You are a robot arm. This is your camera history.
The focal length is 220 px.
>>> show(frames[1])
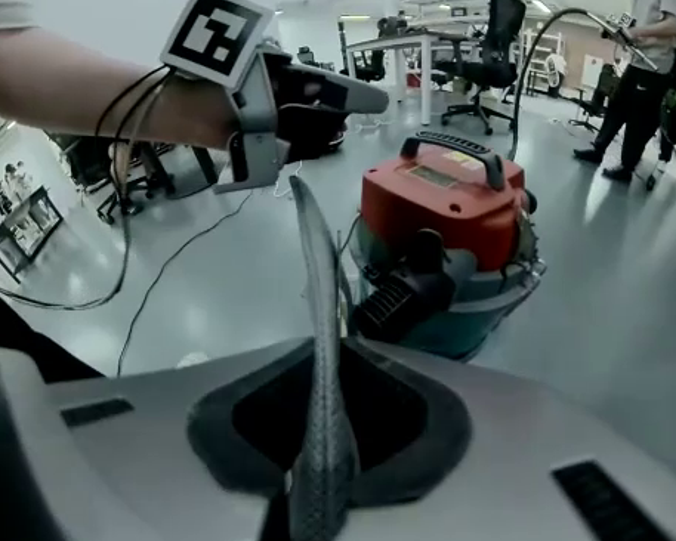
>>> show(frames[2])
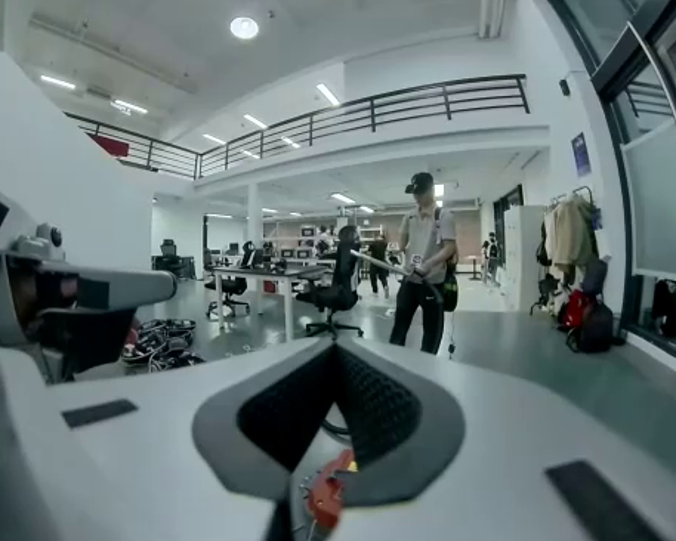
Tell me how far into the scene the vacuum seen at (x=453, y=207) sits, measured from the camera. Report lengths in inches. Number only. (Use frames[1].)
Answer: 8.1
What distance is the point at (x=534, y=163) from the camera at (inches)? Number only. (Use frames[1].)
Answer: 40.8
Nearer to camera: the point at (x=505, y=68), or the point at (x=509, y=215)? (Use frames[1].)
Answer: point at (x=509, y=215)
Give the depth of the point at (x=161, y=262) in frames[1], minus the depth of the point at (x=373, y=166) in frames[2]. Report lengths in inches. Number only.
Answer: -107.8
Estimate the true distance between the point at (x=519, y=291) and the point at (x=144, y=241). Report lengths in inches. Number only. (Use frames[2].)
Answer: 256.1
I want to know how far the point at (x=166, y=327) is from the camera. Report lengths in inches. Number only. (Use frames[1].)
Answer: 27.9
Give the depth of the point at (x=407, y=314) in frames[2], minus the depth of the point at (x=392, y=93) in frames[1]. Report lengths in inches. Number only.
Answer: -31.2
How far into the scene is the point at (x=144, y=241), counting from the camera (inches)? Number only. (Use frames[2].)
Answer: 130.3
